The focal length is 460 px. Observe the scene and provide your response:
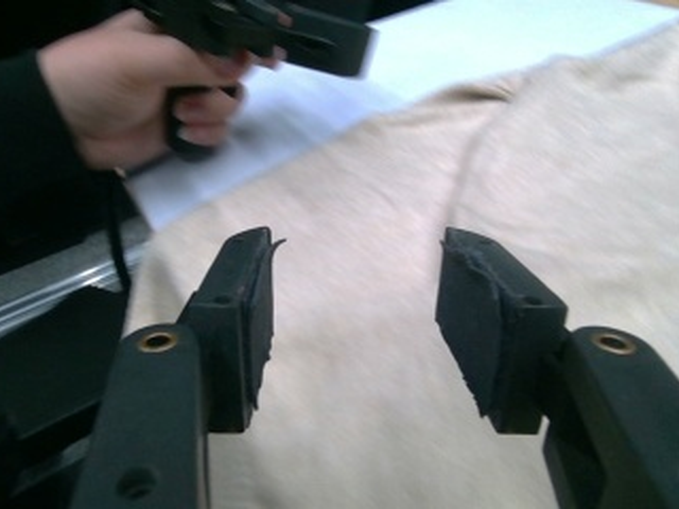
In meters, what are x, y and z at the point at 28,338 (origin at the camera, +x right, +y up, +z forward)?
(-0.188, -0.051, 0.270)

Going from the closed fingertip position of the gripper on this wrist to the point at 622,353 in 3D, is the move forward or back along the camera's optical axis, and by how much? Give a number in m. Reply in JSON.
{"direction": "back", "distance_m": 0.044}

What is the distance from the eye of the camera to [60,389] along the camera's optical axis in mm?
238

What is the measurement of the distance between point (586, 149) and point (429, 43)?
0.21 meters

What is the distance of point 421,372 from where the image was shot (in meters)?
0.18

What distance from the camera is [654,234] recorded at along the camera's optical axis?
0.22m

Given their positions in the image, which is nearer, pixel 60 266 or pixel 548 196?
pixel 548 196

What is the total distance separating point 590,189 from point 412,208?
9.1 centimetres

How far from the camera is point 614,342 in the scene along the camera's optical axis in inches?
2.83

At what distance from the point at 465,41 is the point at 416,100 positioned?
0.14m

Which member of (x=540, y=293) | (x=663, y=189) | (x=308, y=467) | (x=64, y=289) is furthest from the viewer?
(x=64, y=289)

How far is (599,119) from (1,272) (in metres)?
1.47

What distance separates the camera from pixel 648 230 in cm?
21.9

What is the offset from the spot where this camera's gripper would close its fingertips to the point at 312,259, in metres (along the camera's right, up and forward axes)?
(-0.017, 0.004, 0.112)

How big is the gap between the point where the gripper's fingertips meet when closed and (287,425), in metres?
0.08

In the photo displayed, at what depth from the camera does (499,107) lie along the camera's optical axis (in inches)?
11.35

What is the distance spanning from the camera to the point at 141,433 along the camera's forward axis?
2.08 inches

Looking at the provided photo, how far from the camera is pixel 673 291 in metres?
0.19

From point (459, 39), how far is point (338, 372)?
35.2 cm

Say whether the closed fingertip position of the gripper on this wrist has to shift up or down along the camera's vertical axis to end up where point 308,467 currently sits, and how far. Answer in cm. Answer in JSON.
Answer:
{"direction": "down", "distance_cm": 6.6}

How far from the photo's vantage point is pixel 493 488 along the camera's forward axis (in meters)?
0.15

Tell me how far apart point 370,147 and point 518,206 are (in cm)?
10.0

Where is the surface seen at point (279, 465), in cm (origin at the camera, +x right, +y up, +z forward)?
(-2.1, -7.2, 15.7)

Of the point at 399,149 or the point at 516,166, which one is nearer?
the point at 516,166

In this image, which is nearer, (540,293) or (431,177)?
(540,293)

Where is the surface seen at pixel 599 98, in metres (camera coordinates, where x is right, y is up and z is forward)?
(0.162, 0.097, 0.293)

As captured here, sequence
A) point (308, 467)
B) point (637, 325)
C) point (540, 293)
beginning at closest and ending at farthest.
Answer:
point (540, 293) < point (308, 467) < point (637, 325)
